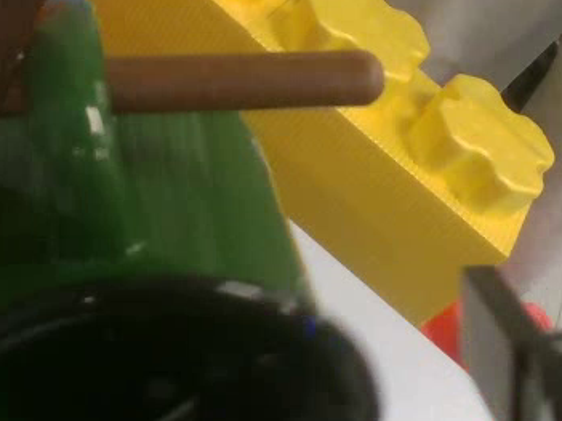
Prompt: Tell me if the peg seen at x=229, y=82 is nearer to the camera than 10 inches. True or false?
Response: True.

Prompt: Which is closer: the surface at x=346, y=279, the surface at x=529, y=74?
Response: The surface at x=346, y=279.

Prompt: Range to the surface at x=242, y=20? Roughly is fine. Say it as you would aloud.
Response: Thirty-three inches.

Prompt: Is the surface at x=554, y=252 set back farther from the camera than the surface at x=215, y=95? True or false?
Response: True.

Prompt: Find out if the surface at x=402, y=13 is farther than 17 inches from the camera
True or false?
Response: True.

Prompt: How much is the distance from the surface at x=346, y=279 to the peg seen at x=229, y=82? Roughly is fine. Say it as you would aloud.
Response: Seventeen inches.

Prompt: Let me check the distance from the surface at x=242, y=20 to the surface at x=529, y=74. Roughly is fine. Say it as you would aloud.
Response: Fourteen inches.

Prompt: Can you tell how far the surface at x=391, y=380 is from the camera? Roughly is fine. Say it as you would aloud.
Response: Twenty-two inches.

